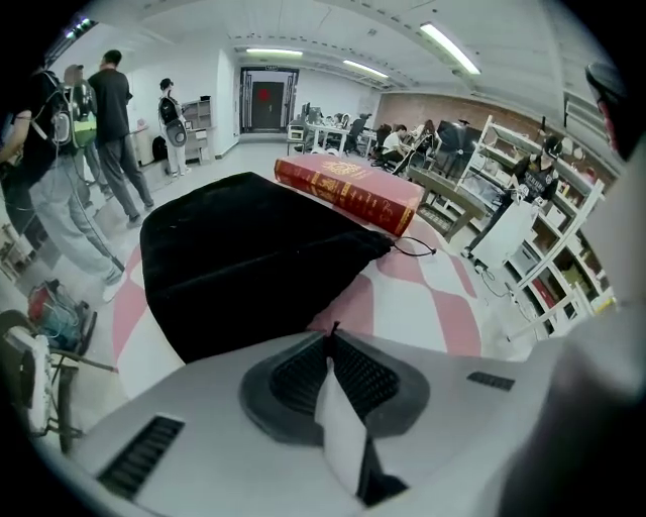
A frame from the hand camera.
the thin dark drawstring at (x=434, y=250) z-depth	198 mm
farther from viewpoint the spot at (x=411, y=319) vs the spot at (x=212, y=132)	The spot at (x=212, y=132)
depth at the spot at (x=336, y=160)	325 mm
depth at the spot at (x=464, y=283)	172 mm
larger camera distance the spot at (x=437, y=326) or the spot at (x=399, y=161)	The spot at (x=399, y=161)
